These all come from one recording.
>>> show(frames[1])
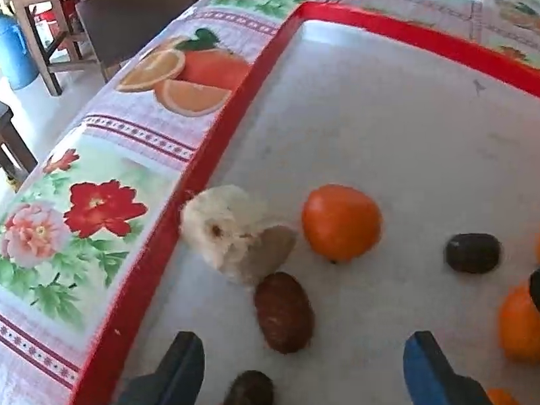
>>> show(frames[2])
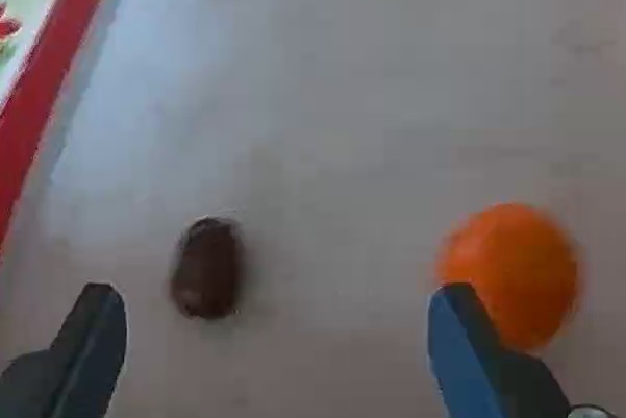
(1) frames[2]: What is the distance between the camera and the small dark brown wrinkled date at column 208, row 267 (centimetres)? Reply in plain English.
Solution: It's roughly 15.7 centimetres from the lens.
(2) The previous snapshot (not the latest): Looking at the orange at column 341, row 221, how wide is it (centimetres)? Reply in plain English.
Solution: I'd say 3.4 centimetres.
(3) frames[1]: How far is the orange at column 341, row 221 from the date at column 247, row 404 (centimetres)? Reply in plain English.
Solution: Estimated: 7.7 centimetres.
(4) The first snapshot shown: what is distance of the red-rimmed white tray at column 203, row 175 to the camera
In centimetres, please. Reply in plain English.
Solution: Estimated at 17.6 centimetres.
